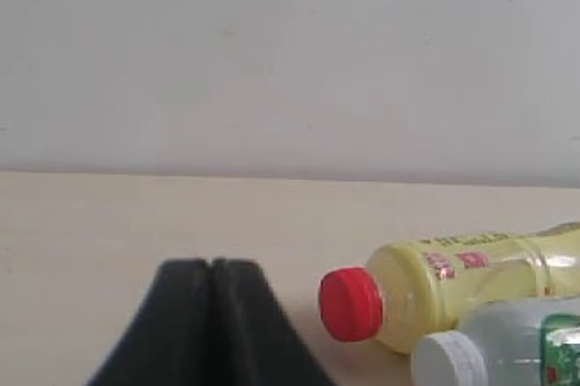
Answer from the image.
- wrist image vertical delta from the gripper axis to the white bottle at column 526, row 362: Down by 0.21 m.
- sideways offset of the red cap at column 349, row 304 from fingertips: Right by 0.08 m.
- fingertips to the red cap at column 349, row 304 along approach axis: 0.32 m.
- the yellow bottle at column 413, row 291 offset from gripper (L/R): Right by 0.11 m.
- the white bottle at column 526, row 362 sideways correction: Right by 0.16 m.
